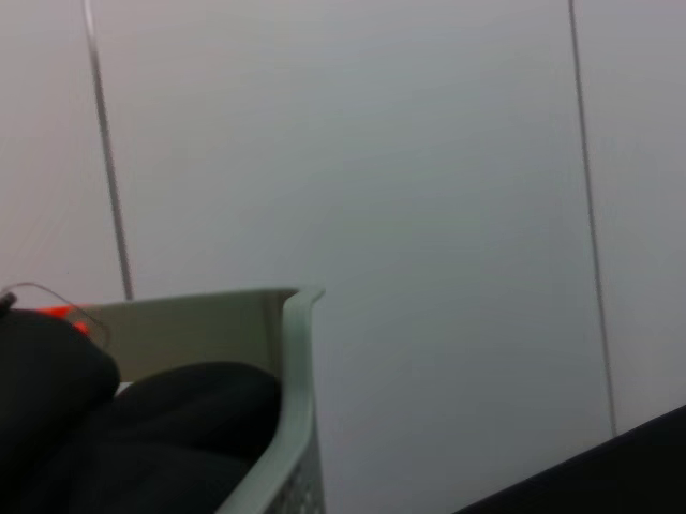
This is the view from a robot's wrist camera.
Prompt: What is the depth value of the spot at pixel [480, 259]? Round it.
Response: approximately 51 centimetres

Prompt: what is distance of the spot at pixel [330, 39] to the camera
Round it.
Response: approximately 45 centimetres

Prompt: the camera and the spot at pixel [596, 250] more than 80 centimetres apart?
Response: no

